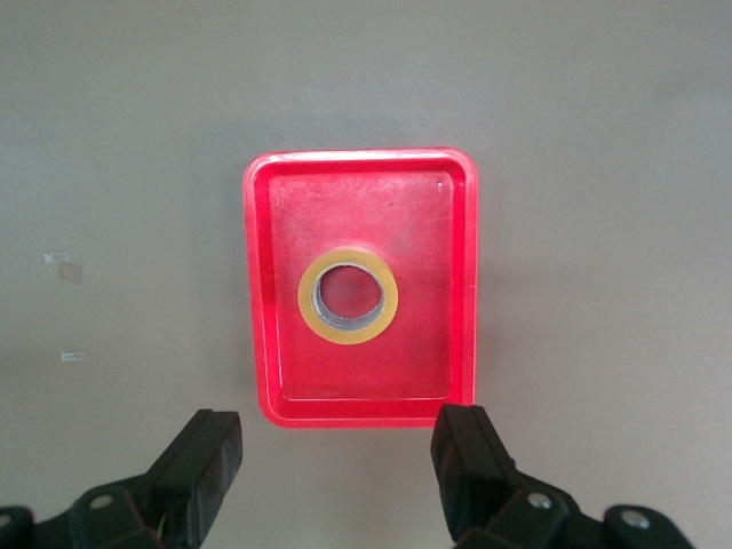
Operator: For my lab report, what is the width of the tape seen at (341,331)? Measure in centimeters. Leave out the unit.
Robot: 11.2
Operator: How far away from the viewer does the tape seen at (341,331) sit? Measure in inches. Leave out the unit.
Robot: 20.1
